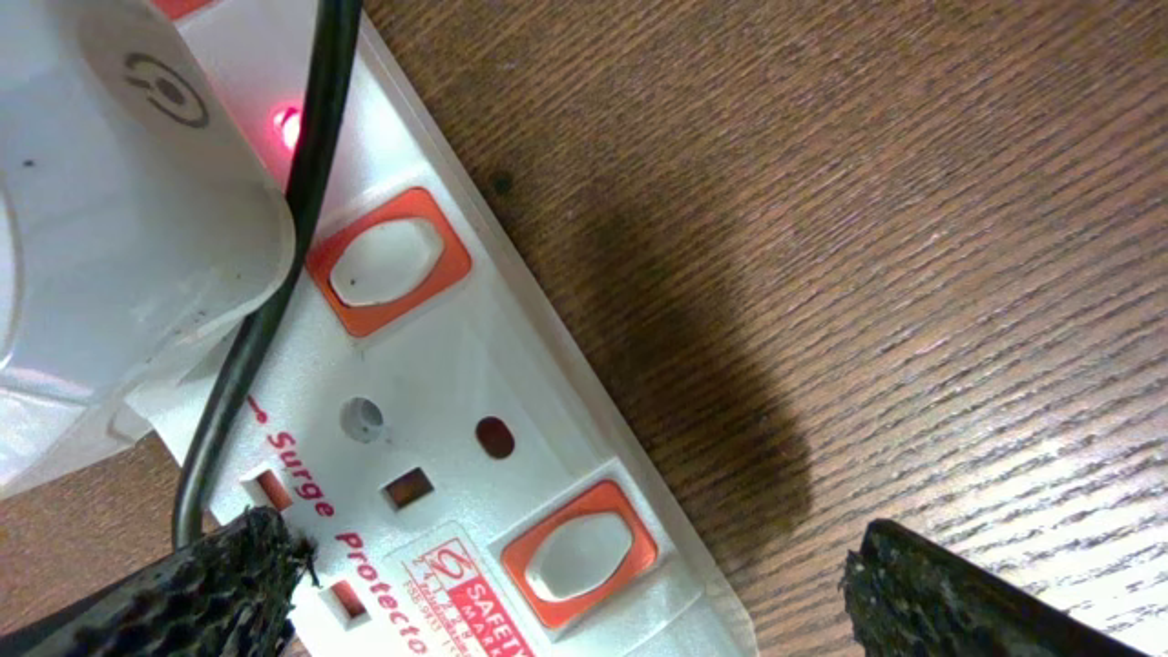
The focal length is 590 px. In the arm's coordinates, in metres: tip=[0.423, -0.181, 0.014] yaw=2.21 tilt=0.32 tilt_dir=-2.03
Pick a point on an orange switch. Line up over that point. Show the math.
Orange switch: pixel (583, 546)
Going straight down, the gripper lands at: (577, 544)
Offset right in the picture ≈ 0.001 m
Offset up in the picture ≈ 0.002 m
Picture right, in the arm's axes = (cos(yaw), sin(yaw)) = (cos(2.21), sin(2.21)) = (-0.597, 0.803)
Picture up, in the arm's axes = (-sin(yaw), cos(yaw)) = (-0.803, -0.597)
Move = offset right × picture right + offset up × picture up = 0.001 × (-0.597, 0.803) + 0.002 × (-0.803, -0.597) = (-0.002, 0.000) m
Target = tip + move = (0.423, -0.181) + (-0.002, 0.000) = (0.421, -0.181) m
Distance to move = √((-0.002)² + 0.000²) = 0.002 m
Lined up to begin with (within 0.02 m)? 0.002 < 0.02, so yes
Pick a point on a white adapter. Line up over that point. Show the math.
White adapter: pixel (110, 201)
Going straight down, the gripper lands at: (577, 544)
Offset right in the picture ≈ -0.041 m
Offset up in the picture ≈ 0.052 m
Picture right, in the arm's axes = (cos(yaw), sin(yaw)) = (cos(2.21), sin(2.21)) = (-0.597, 0.803)
Picture up, in the arm's axes = (-sin(yaw), cos(yaw)) = (-0.803, -0.597)
Move = offset right × picture right + offset up × picture up = -0.041 × (-0.597, 0.803) + 0.052 × (-0.803, -0.597) = (-0.017, -0.064) m
Target = tip + move = (0.423, -0.181) + (-0.017, -0.064) = (0.406, -0.245) m
Distance to move = √((-0.017)² + (-0.064)²) = 0.066 m
Lined up to begin with (within 0.02 m)? 0.066 ≥ 0.02, so no
